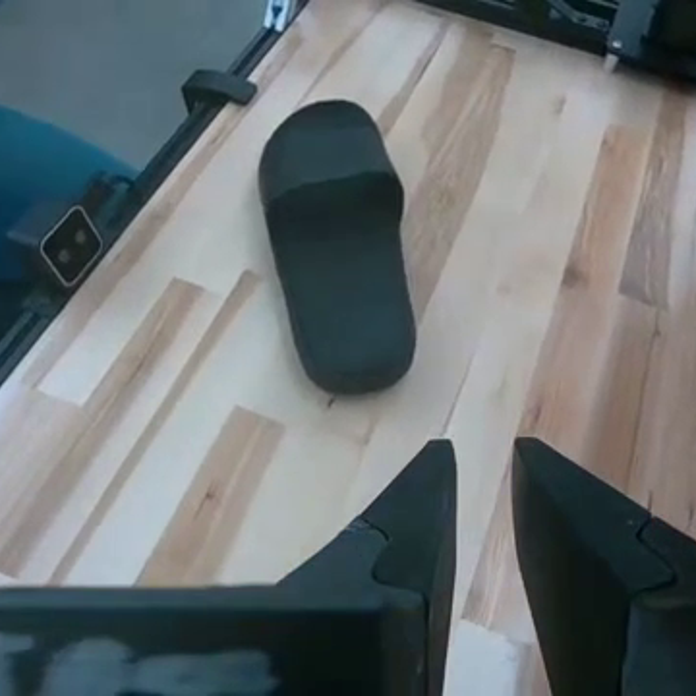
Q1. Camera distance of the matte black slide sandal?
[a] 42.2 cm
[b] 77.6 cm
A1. a

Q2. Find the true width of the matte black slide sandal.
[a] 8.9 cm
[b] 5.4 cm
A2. a

